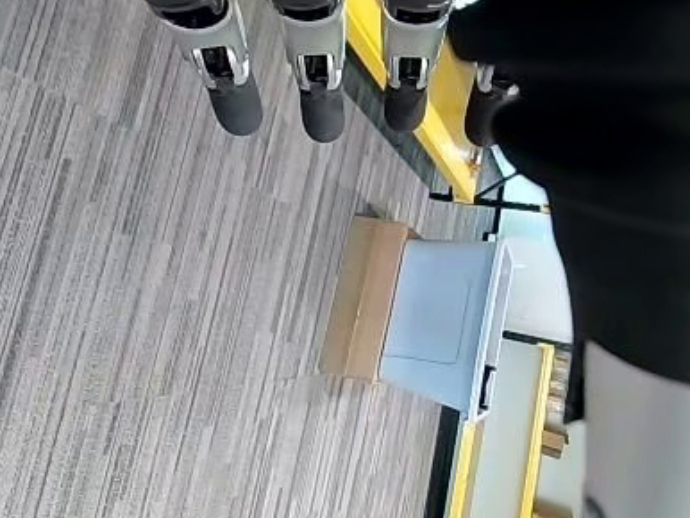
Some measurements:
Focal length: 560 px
how far between pixel (640,415) and pixel (279,2)
In m, please. Just the number.
0.110

What is the depth value of pixel (279,2) (m)? Just the number.
0.127

Distance from pixel (272,222) to pixel (288,258) (m)? Just the number.
0.100

Quick one: depth of pixel (272,222) (m)? Just the number.
1.063

I want to know how far pixel (172,217) is from the camera. In m, please. Just the number.
0.833

Compute the depth of pixel (288,258) in camera coordinates. In m, please. Just the number.
1.134

